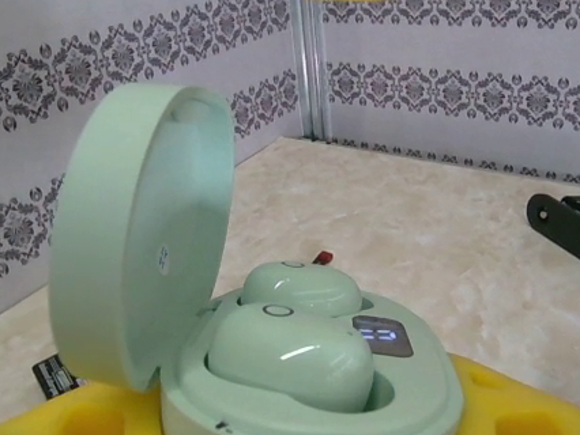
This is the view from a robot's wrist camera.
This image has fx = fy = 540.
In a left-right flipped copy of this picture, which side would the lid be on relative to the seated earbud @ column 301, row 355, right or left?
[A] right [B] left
A
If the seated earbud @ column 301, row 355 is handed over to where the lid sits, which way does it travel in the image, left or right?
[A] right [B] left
B
